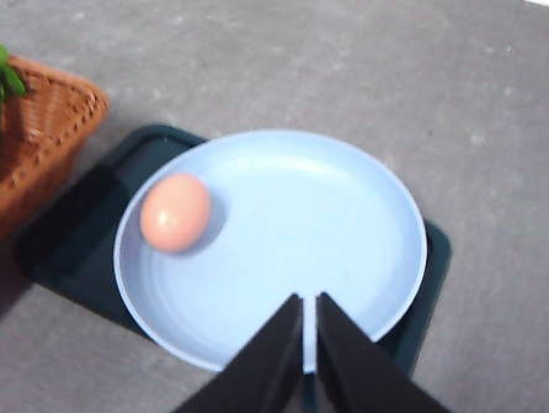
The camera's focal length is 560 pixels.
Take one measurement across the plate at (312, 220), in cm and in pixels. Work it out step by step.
Actual size ≈ 19.5 cm
Opposite edges: (115, 249), (426, 253)
Size in the image = √((426 − 115)² + (253 − 249)²) = 311 px
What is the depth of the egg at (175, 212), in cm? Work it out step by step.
Actual size ≈ 5.3 cm
Opposite edges: (169, 252), (182, 174)
Size in the image = √((182 − 169)² + (252 − 174)²) = 79 px
Depth = focal length × actual size ÷ size in the image = 560 × 5.3 ÷ 79 = 37.6 cm
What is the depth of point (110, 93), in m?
0.495
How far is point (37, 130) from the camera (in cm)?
43.2
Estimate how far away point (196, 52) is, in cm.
54.7
